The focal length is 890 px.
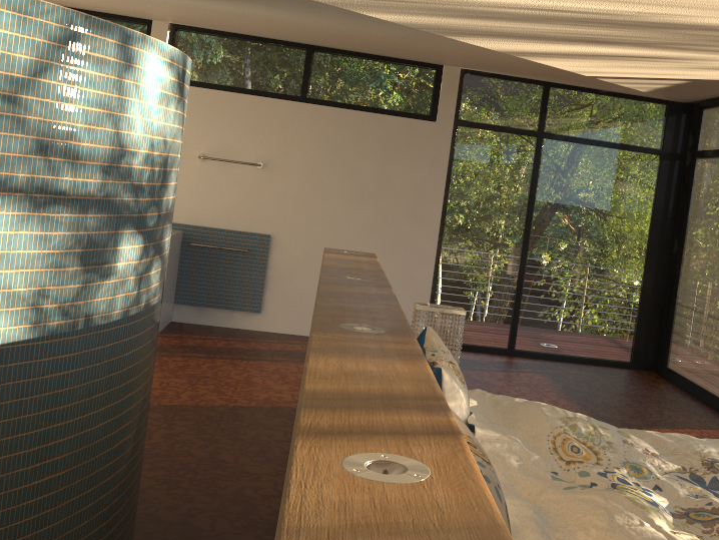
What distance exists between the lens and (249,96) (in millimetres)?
7539

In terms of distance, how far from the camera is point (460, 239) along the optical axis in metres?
7.82

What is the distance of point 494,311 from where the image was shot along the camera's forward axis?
7900mm

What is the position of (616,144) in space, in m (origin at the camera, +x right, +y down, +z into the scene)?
(2.31, -1.13, 7.76)

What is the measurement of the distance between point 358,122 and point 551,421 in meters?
5.02

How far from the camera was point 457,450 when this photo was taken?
155cm

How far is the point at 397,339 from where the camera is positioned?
2.56m

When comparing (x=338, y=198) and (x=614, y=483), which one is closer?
(x=614, y=483)

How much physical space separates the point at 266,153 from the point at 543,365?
300 cm

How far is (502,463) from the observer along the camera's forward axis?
2630 mm

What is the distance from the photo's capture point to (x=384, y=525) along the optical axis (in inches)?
46.6

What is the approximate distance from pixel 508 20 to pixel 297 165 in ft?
14.6

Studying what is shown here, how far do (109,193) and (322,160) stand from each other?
17.1 ft

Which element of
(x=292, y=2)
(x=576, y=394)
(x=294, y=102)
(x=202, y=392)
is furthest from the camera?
(x=294, y=102)

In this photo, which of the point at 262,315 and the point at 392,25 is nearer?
the point at 392,25

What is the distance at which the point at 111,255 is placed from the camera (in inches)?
98.7

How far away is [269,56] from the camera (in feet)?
24.9

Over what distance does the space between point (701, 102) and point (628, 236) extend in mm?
1361

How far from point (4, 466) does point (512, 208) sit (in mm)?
6032

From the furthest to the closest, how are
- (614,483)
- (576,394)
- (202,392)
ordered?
(576,394)
(202,392)
(614,483)

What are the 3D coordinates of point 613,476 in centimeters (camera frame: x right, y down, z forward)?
(76, 62, 262)

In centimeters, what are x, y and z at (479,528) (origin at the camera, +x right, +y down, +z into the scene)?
(16, 35, 121)
